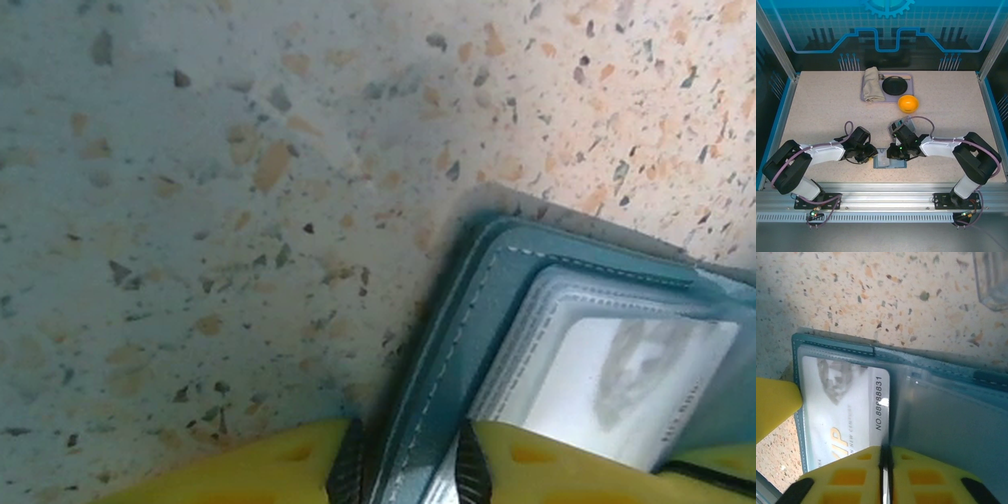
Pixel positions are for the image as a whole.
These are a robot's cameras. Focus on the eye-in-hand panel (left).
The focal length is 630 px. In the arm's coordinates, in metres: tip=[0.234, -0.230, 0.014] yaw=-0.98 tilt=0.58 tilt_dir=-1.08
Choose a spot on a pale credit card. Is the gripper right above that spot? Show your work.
Pale credit card: pixel (619, 375)
Spot straight below the gripper: (409, 450)
Gap right in the image ≈ 0.041 m
Gap up in the image ≈ -0.002 m
Image right, in the arm's axes = (cos(yaw), sin(yaw)) = (cos(-0.98), sin(-0.98)) = (0.557, -0.830)
Image up, in the arm's axes = (-sin(yaw), cos(yaw)) = (0.830, 0.557)
Move = gap right * image right + gap up * image up = 0.041 * (0.557, -0.830) + (-0.002) * (0.830, 0.557) = (0.021, -0.035) m
New position = tip + move = (0.234, -0.230) + (0.021, -0.035) = (0.255, -0.265) m
Distance to move = sqrt(0.021^2 + (-0.035)^2) = 0.041 m
Lined up (within 0.02 m)? 0.041 >= 0.02, so no
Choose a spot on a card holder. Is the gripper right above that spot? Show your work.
Card holder: pixel (483, 303)
Spot straight below the gripper: (409, 450)
Gap right in the image ≈ 0.013 m
Gap up in the image ≈ 0.023 m
Image right, in the arm's axes = (cos(yaw), sin(yaw)) = (cos(-0.98), sin(-0.98)) = (0.557, -0.830)
Image up, in the arm's axes = (-sin(yaw), cos(yaw)) = (0.830, 0.557)
Move = gap right * image right + gap up * image up = 0.013 * (0.557, -0.830) + 0.023 * (0.830, 0.557) = (0.026, 0.002) m
New position = tip + move = (0.234, -0.230) + (0.026, 0.002) = (0.260, -0.228) m
Distance to move = sqrt(0.026^2 + 0.002^2) = 0.026 m
Lined up (within 0.02 m)? 0.026 >= 0.02, so no
